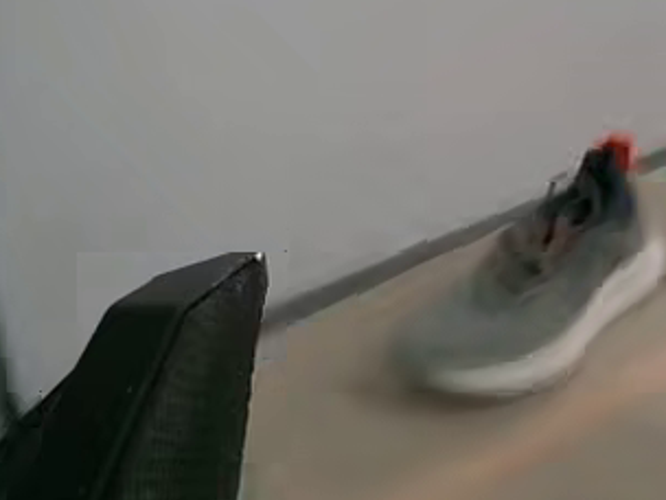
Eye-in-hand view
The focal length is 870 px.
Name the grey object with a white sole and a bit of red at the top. A sneaker
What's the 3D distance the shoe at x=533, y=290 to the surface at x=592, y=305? Just about 4.6cm.
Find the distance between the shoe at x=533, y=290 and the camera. Somewhere near 59.3cm.
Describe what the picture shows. A blurry grey sneaker with a white sole and a red heel tab sits on a tan floor near a pale grey wall, with a black gripper finger in the foreground.
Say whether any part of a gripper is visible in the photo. Yes, it is.
